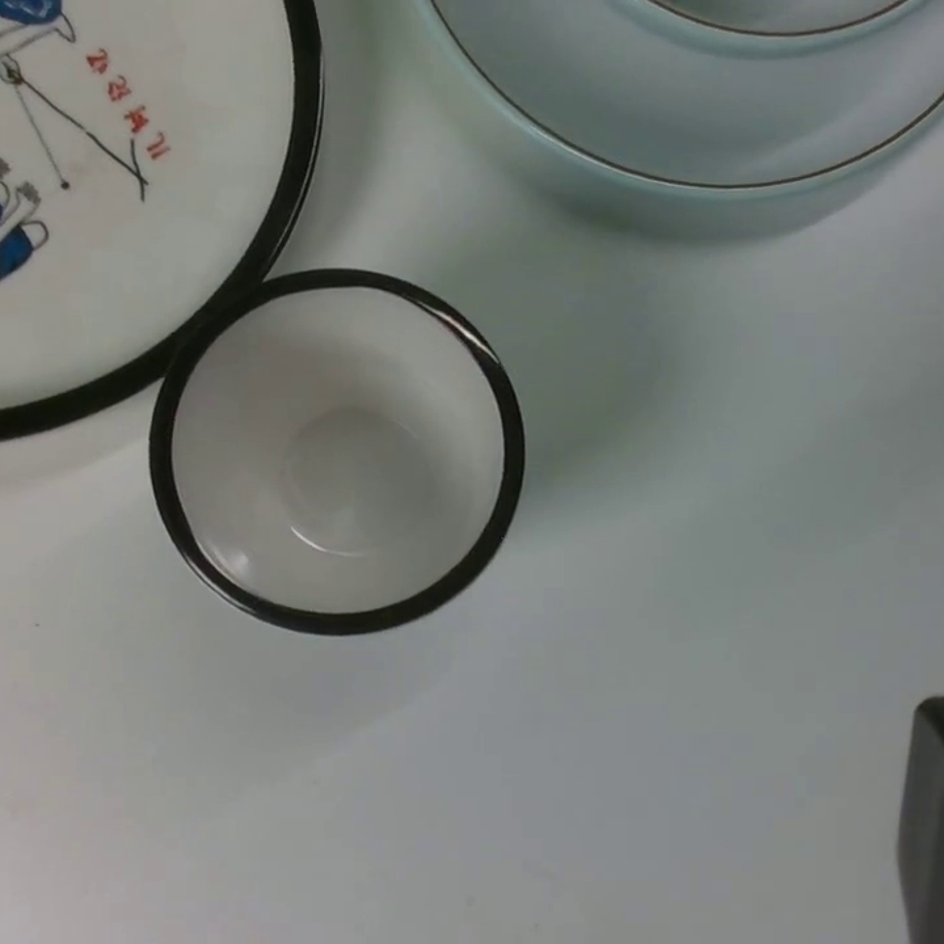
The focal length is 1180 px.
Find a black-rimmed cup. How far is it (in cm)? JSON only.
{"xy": [336, 417], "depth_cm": 31.4}
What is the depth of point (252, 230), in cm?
31.3
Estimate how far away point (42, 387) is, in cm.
30.4
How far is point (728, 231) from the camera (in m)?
0.344
